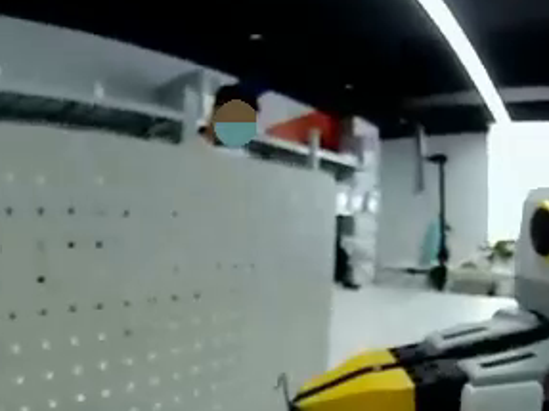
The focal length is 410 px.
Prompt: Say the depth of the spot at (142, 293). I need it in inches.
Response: 13.2 in.

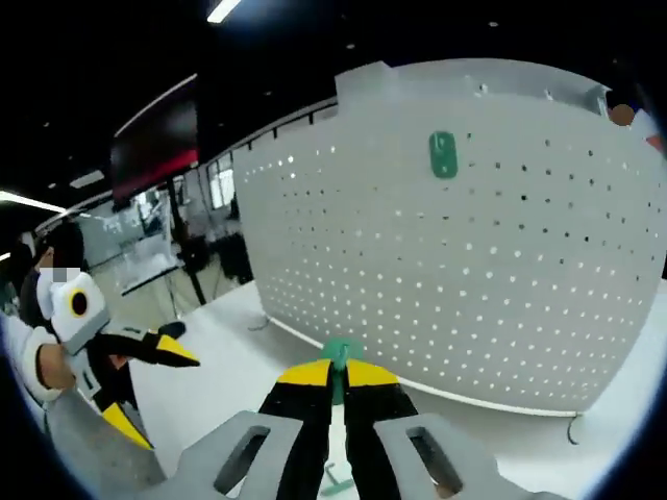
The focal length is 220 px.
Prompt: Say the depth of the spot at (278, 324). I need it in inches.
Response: 18.9 in.

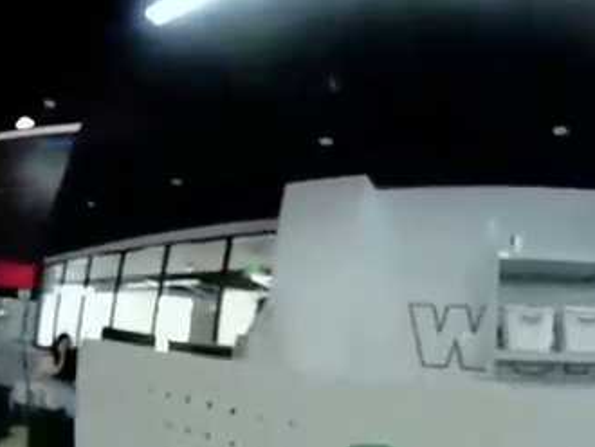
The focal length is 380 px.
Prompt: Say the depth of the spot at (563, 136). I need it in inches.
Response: 81.2 in.

